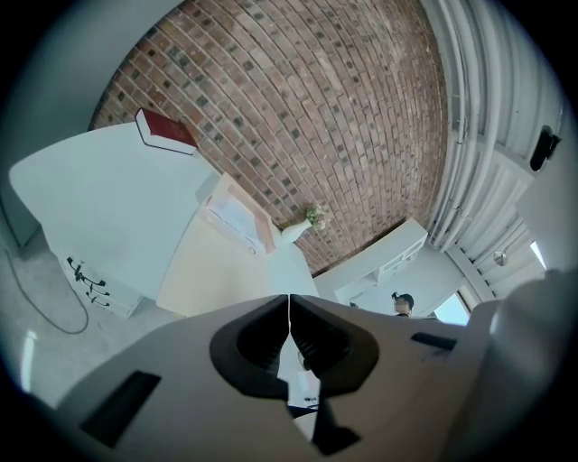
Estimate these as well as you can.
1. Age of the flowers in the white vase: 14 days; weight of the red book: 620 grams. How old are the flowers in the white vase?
14 days.
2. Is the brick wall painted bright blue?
No, the bricks are reddish-brown with some grey ones.
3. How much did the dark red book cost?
The photo doesn't show what the book cost, so I can't tell.
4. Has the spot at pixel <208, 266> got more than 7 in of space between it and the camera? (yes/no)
yes
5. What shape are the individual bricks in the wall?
The bricks are rectangular.
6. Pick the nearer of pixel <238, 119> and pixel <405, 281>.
pixel <238, 119>
